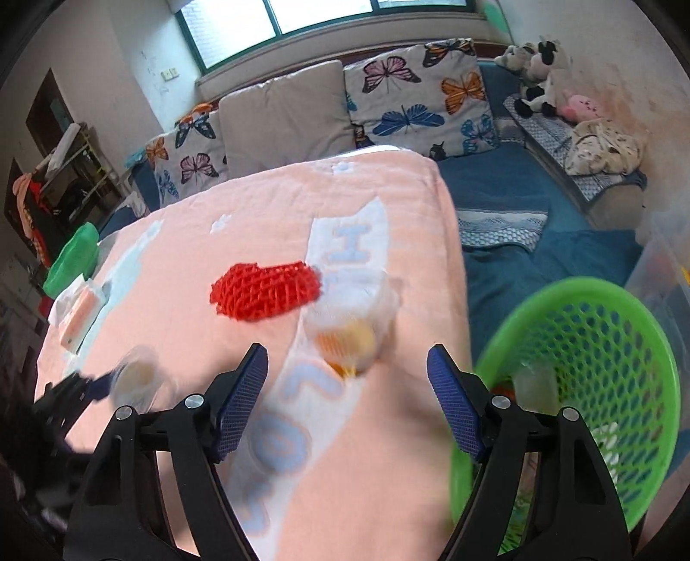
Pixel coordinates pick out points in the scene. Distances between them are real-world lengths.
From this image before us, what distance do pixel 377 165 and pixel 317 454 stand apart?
0.373 m

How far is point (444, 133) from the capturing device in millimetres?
839

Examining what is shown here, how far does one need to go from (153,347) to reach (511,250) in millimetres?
731

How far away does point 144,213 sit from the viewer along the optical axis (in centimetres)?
136.9

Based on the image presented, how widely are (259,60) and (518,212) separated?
5.885ft

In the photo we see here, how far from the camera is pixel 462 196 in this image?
0.748m

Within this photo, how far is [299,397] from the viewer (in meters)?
0.200

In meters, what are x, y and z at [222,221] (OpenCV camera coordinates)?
(-0.206, -0.095, 0.400)

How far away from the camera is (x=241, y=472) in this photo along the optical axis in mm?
166

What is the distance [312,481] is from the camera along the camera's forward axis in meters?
0.154

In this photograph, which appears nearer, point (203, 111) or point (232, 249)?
point (232, 249)

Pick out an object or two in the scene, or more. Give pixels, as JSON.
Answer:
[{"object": "green basket", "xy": [625, 367]}]

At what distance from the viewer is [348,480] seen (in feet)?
0.489

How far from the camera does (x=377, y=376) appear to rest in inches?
7.64

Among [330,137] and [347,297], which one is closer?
[347,297]

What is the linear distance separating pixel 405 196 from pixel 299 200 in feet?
0.498

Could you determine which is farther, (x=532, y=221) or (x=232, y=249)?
(x=532, y=221)

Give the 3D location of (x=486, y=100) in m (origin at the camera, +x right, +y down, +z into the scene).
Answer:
(0.555, -0.708, 0.775)
